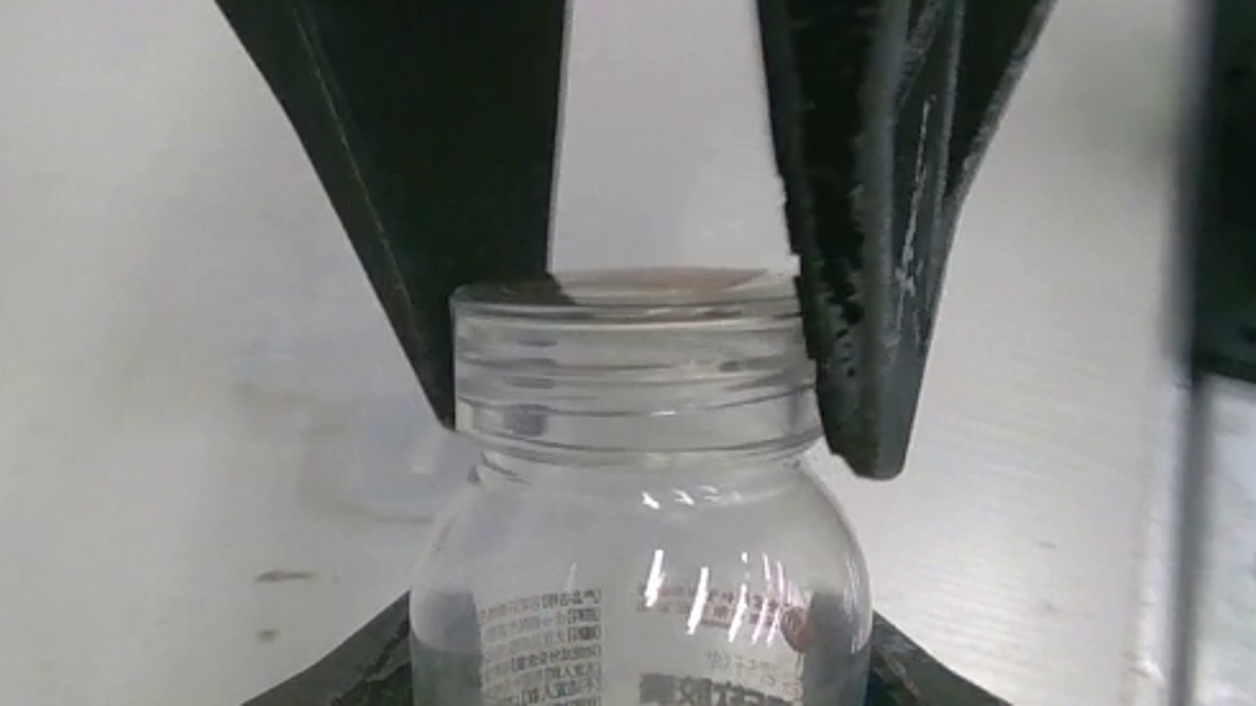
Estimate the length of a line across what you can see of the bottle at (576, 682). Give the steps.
Actual size ≈ 4.6 cm
Opposite edges: (415, 682), (863, 682)
Apparent size = 863 − 415 = 448 px
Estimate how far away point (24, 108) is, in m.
0.31
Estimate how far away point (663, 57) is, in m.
0.33
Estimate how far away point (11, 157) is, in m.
0.31
